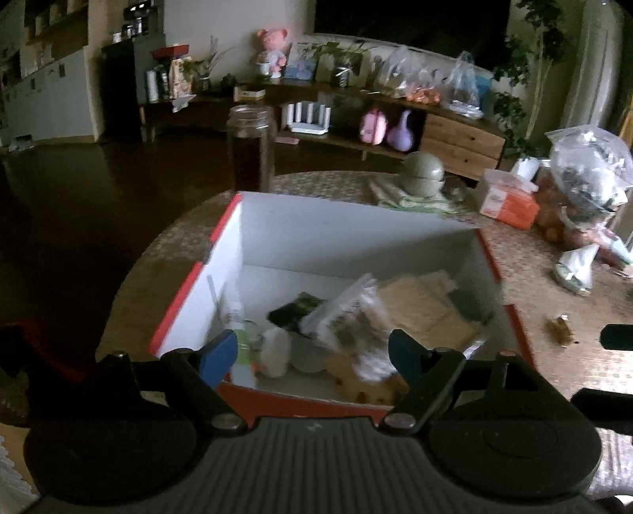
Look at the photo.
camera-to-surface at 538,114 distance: 125.5 cm.
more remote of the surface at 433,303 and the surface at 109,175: The surface at 109,175.
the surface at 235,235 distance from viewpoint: 31.4 cm.
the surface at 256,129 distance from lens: 34.4 cm.
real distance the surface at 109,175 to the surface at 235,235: 193.7 cm.
